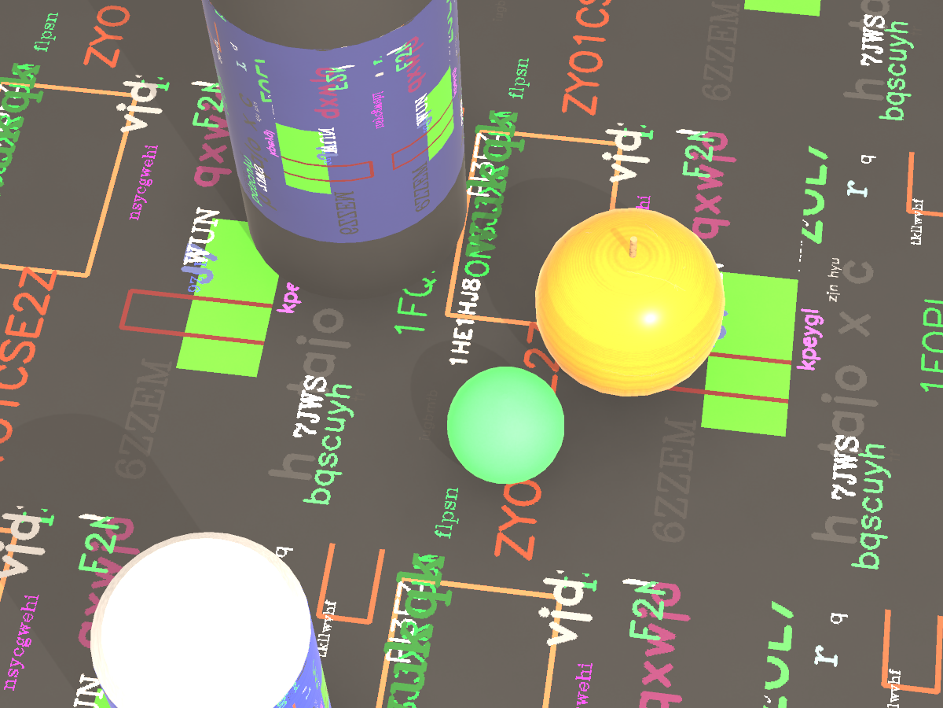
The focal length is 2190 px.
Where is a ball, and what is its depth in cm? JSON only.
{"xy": [505, 425], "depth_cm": 77.4}
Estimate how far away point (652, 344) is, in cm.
77.8
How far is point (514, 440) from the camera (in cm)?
77.5
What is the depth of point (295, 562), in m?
0.79
